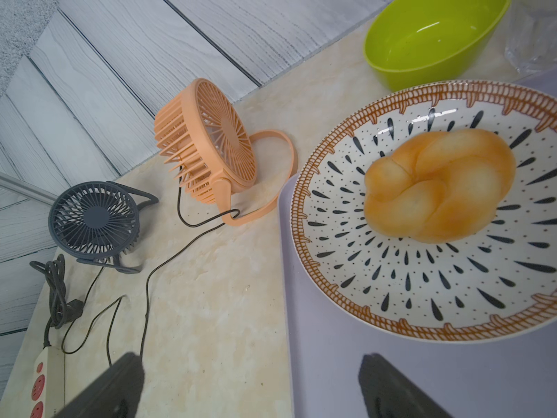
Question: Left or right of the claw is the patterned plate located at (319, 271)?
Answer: right

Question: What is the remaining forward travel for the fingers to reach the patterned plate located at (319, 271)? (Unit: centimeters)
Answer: 10.6 centimeters

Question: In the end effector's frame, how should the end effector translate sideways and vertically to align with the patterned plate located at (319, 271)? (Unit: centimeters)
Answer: right 5.8 centimeters, down 4.1 centimeters

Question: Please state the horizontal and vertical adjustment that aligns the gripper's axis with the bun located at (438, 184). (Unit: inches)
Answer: right 5.2 inches, up 1.4 inches

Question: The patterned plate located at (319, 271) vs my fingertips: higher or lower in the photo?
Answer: higher

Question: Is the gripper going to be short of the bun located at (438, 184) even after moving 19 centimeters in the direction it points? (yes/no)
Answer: no

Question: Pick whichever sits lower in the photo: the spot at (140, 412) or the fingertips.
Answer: the spot at (140, 412)

